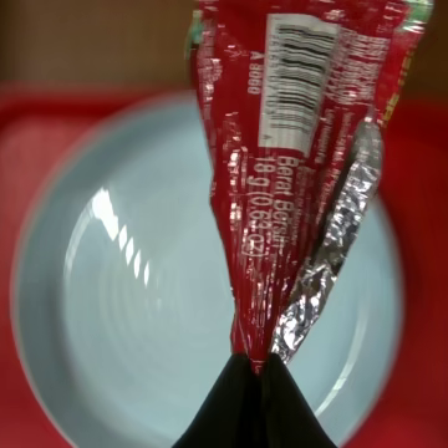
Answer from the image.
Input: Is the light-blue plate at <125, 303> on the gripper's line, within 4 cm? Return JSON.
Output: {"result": false}
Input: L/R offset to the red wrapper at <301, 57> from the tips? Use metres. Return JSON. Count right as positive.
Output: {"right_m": 0.011}
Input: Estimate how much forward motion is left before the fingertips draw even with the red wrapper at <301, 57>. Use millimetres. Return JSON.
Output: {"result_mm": 32}
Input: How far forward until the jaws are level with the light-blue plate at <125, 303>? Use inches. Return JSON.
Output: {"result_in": 4.0}
